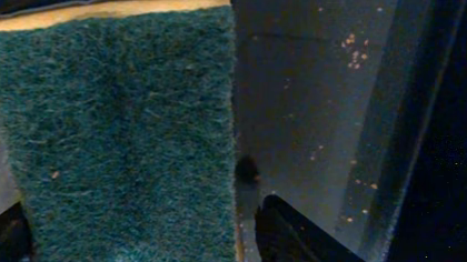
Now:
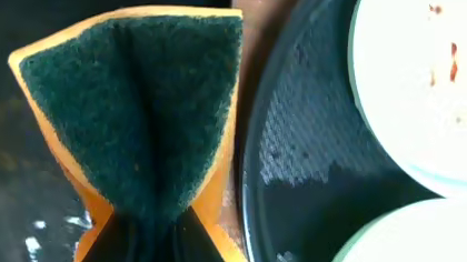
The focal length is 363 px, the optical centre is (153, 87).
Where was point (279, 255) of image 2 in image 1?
out of view
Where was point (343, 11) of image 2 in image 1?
out of view
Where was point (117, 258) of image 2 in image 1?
on the gripper
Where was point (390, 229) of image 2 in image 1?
out of view
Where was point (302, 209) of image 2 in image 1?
out of view
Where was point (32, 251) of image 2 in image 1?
out of view
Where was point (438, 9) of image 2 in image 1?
out of view
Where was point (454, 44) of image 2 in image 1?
out of view
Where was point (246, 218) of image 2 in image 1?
out of view
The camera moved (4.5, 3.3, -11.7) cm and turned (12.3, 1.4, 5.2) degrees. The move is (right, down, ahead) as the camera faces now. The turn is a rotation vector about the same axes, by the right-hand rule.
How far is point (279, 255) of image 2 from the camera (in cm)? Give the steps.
In image 1: out of view, so can't triangulate
Depth ≈ 22.2 cm
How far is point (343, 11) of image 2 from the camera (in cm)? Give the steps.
In image 1: out of view, so can't triangulate
Depth ≈ 22.9 cm
